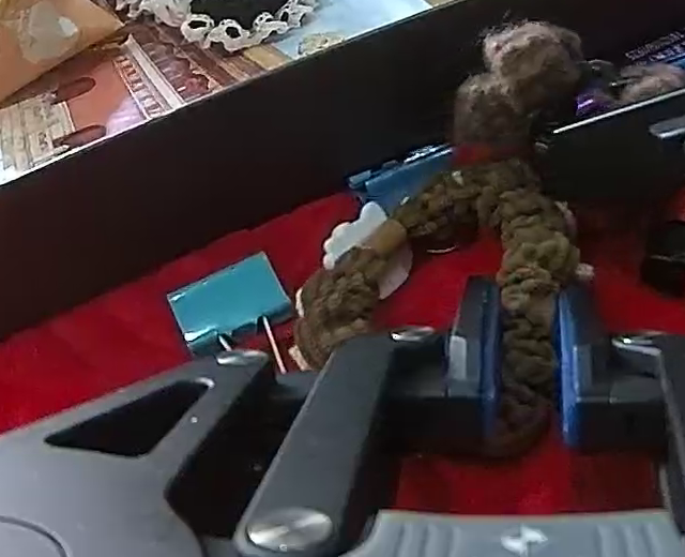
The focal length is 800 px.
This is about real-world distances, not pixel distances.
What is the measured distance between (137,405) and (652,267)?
0.393 ft

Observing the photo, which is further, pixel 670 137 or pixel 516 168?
pixel 516 168

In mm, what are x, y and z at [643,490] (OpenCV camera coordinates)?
(53, 41, 136)

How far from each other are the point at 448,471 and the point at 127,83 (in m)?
0.164

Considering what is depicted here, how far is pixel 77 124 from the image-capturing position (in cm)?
23.5

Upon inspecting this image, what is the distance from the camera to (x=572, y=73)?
0.168 meters

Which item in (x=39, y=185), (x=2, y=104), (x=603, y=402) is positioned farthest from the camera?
(x=2, y=104)

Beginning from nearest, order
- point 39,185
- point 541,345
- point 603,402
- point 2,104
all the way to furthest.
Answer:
point 603,402 < point 541,345 < point 39,185 < point 2,104

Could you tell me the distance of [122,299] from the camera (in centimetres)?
19.4

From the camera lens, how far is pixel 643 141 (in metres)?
0.147

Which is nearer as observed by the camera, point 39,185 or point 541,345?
point 541,345

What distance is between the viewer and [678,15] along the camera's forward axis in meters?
0.224

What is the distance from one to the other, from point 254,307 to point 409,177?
51 millimetres

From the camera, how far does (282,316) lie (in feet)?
0.586

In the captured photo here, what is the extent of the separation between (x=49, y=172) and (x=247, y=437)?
0.334 ft

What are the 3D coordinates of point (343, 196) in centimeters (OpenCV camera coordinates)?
(0.0, -2.1, 20.7)

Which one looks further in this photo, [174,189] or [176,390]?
[174,189]

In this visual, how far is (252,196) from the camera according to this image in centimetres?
19.7

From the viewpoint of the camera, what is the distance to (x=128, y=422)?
89mm

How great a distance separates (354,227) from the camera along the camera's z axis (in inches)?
6.73

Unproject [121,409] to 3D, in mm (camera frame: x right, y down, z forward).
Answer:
(-26, 16, 90)

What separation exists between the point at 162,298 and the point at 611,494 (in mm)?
112
